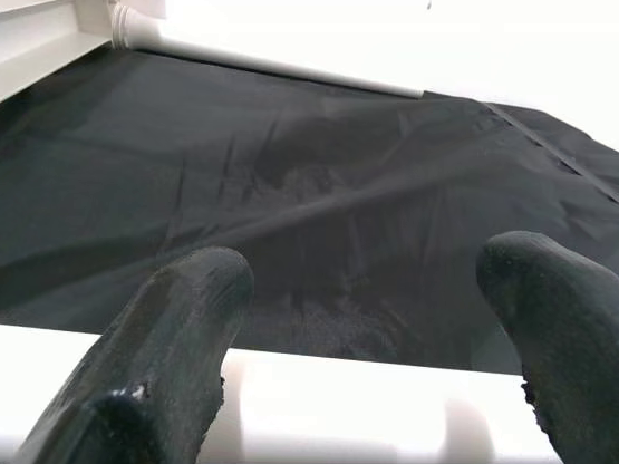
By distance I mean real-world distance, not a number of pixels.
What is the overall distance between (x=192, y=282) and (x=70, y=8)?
0.563 metres

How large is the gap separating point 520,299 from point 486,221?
26.3 centimetres

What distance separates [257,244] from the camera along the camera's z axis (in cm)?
24.2

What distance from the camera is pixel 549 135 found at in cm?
56.6

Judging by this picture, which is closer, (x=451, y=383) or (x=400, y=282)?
(x=451, y=383)

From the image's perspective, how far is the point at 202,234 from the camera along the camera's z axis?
0.240 meters

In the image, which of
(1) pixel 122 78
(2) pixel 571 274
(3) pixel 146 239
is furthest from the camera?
(1) pixel 122 78

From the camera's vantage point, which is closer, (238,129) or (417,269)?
(417,269)

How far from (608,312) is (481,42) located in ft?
1.897

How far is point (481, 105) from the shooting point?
1.917ft

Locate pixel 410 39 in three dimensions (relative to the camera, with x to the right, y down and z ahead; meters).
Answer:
(0.127, -0.241, 0.552)

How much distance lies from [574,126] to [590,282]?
64.2 centimetres

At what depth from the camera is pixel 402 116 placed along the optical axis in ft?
1.642

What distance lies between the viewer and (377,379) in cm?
13.9

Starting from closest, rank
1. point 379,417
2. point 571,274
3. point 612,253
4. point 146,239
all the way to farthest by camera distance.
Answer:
point 571,274 → point 379,417 → point 146,239 → point 612,253

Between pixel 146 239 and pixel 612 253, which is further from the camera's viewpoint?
pixel 612 253

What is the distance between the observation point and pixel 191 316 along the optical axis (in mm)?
71

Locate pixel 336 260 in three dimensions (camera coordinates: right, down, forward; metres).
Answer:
(0.014, 0.015, 0.244)

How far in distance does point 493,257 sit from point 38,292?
170 millimetres

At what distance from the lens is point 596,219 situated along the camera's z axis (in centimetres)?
36.9

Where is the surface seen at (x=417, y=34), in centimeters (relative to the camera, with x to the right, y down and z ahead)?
(13.5, -24.7, 54.9)

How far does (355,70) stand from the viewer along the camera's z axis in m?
0.565

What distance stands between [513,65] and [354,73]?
21.0cm
